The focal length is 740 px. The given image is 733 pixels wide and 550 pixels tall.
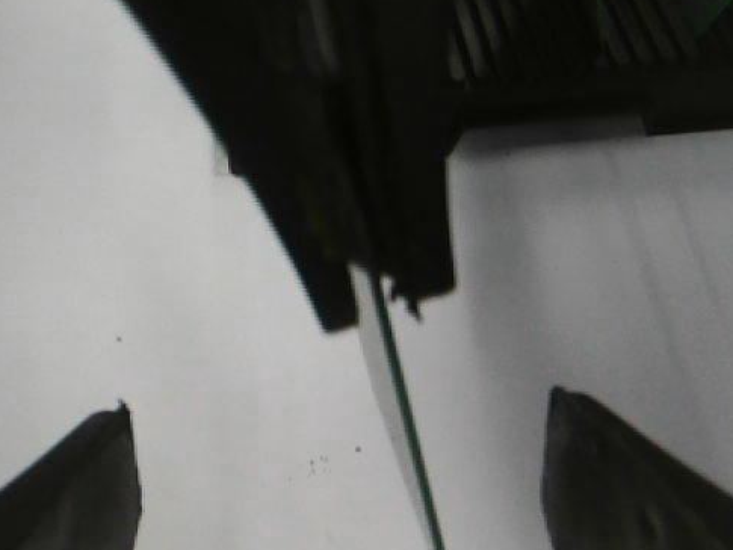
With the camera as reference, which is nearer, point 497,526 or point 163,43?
point 163,43

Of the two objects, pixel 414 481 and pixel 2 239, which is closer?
pixel 414 481

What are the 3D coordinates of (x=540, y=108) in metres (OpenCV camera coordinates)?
(0.070, -0.067, 0.303)

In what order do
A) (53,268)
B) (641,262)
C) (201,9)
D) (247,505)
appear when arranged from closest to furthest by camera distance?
(201,9) → (247,505) → (53,268) → (641,262)

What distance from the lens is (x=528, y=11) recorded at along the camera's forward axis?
311 millimetres

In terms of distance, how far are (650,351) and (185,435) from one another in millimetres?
174

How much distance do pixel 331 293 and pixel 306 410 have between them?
0.616 ft

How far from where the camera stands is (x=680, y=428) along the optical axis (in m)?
0.276

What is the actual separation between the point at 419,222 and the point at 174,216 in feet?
0.748

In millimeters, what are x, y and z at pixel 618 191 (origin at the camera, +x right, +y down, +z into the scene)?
(104, -35, 315)

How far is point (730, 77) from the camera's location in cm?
30.9

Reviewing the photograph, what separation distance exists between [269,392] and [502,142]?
0.474ft

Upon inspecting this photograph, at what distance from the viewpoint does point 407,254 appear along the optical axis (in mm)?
87

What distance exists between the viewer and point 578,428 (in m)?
0.104

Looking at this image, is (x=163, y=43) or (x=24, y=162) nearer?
(x=163, y=43)

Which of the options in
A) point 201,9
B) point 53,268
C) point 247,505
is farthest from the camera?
point 53,268

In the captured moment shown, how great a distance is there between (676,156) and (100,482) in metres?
0.291

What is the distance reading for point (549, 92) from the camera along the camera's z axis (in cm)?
29.8

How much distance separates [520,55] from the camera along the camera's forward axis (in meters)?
0.300

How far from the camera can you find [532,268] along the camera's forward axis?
0.298 m

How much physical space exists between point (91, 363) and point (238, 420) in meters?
0.058

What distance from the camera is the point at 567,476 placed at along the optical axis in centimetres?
10.9

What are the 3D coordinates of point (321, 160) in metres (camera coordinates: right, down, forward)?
(-0.005, -0.012, 0.077)
